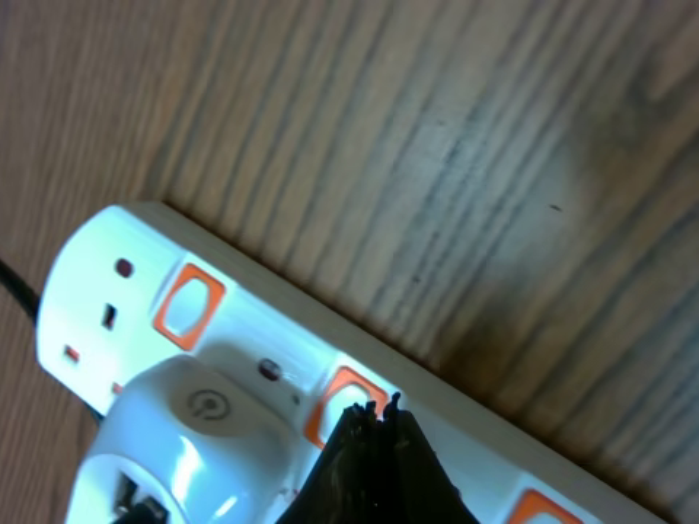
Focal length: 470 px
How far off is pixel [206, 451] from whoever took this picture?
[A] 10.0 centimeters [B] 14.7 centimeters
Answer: A
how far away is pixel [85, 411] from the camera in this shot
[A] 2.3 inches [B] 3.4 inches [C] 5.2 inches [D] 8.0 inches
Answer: D
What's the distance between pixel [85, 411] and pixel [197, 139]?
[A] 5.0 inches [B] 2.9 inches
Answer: A
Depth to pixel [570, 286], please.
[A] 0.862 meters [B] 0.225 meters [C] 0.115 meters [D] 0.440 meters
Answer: C
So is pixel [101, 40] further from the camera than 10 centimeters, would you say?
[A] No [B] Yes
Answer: B
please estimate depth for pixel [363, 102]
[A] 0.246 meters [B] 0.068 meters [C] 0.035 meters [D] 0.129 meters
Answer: D
